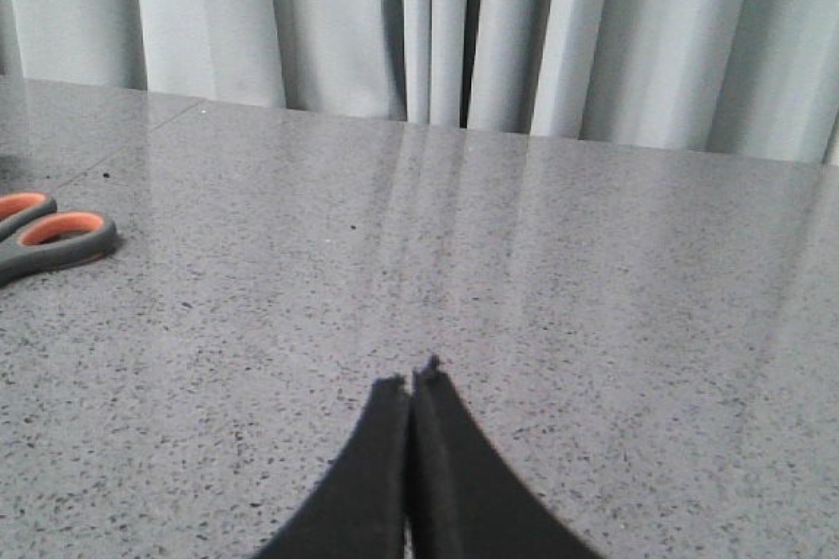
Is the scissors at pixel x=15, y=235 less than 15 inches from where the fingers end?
yes
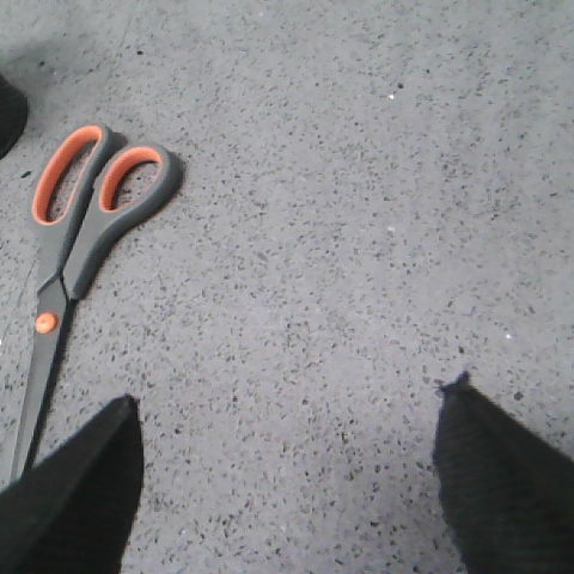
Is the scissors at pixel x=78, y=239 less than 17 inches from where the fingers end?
yes
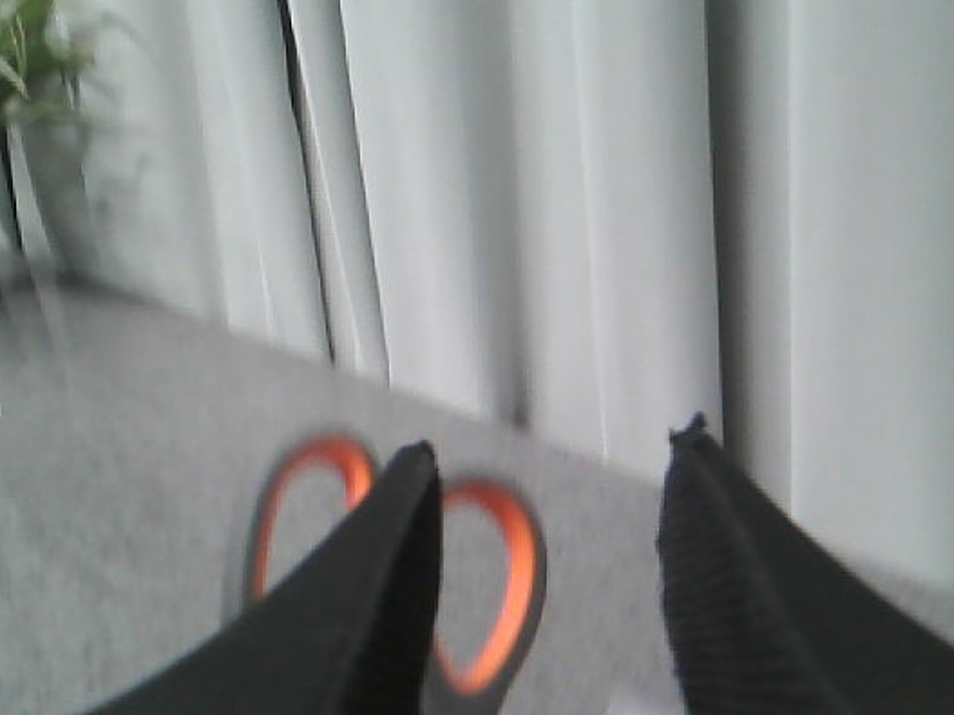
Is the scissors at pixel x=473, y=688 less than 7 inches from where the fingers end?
yes
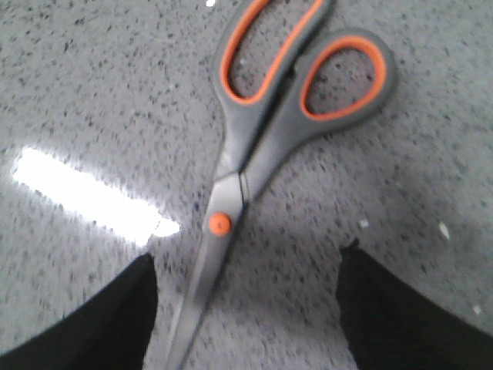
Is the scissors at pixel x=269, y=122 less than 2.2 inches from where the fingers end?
no
